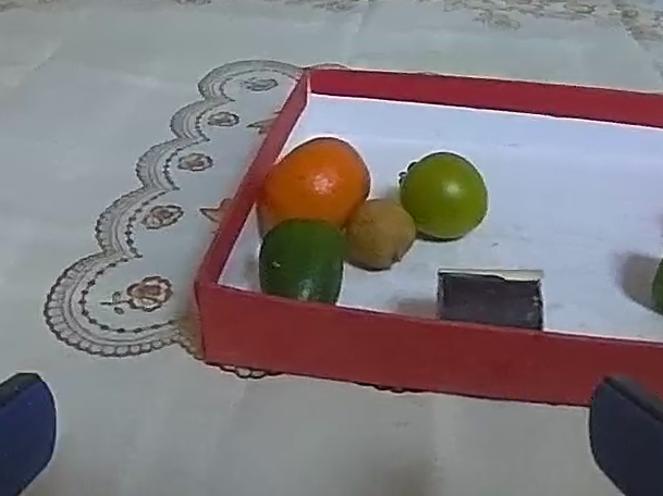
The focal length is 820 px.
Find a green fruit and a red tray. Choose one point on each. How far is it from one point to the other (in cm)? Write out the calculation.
Green fruit: pixel (440, 188), depth ≈ 32.1 cm
Red tray: pixel (651, 159), depth ≈ 39.3 cm
Gap in the image plane ≈ 12.2 cm
Depth gap = 39.3 − 32.1 = 7.2 cm
Total distance = √(gap in the image plane² + depth gap²) = √(12.2² + 7.2²) = 14.2 cm
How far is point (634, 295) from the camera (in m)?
0.304
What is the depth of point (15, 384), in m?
0.126
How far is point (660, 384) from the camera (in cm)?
23.8
